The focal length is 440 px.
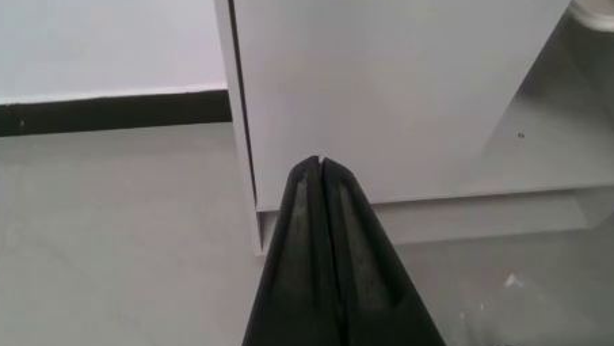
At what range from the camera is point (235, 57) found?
0.309 meters

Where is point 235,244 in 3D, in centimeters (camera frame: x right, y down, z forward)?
(-9.8, 9.7, 59.1)

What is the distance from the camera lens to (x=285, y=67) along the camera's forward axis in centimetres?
32.4

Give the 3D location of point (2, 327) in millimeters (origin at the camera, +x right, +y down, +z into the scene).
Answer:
(-374, 189, 513)

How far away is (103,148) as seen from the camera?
26.04 inches

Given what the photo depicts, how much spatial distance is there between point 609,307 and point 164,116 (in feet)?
2.168

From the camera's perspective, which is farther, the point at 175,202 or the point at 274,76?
the point at 175,202

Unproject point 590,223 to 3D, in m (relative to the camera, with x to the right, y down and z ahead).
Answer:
(0.384, 0.069, 0.616)

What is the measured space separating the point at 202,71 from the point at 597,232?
597 millimetres

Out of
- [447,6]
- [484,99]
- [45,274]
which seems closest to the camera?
[447,6]

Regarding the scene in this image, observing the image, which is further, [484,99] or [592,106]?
[592,106]

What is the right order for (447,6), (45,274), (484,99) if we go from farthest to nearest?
(45,274)
(484,99)
(447,6)

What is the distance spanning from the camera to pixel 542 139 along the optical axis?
0.535 m

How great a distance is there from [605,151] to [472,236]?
0.185 m

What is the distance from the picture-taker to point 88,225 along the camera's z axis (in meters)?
0.593

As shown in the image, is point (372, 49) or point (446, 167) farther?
point (446, 167)

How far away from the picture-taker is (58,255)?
567 millimetres

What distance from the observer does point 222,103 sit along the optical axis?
665mm

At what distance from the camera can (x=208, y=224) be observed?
60.5cm

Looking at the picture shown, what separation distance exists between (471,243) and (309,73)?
0.395 m

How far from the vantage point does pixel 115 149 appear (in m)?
0.661

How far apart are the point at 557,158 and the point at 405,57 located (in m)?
0.294

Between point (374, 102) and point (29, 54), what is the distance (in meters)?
0.473
